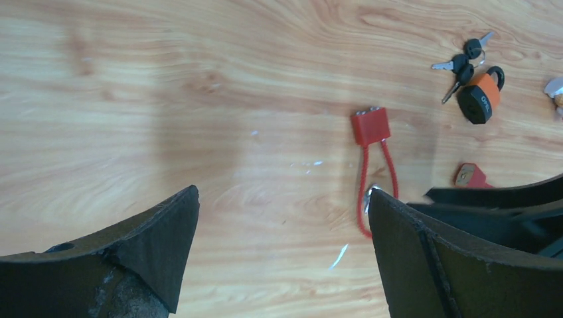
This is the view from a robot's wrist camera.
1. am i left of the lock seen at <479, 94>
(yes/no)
yes
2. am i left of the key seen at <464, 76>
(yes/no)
yes
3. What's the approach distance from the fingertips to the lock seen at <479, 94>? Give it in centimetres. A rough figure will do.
18
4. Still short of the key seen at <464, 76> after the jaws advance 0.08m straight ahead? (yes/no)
yes
